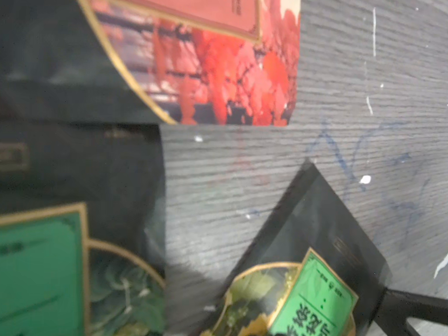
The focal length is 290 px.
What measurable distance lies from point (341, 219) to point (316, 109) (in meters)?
0.040

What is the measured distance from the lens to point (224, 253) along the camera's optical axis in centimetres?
8.9

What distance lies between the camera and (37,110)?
55mm

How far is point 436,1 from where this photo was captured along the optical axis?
5.19 inches

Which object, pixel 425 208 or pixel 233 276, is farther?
pixel 425 208

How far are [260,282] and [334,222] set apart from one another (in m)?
0.038

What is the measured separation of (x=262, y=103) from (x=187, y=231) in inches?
1.61

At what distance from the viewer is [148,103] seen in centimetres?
6.5

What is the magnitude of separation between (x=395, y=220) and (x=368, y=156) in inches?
1.61

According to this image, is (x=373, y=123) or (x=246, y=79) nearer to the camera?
(x=246, y=79)

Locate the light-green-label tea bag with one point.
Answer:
(319, 312)

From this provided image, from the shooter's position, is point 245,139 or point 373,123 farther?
point 373,123

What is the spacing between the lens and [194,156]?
81 millimetres

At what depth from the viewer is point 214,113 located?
76 mm

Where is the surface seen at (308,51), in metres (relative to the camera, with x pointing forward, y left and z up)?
(0.097, -0.028, 0.036)

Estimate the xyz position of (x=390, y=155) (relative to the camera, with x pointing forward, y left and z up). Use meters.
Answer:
(0.127, -0.077, 0.005)

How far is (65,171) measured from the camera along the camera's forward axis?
0.058m

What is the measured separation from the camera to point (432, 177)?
0.494 ft
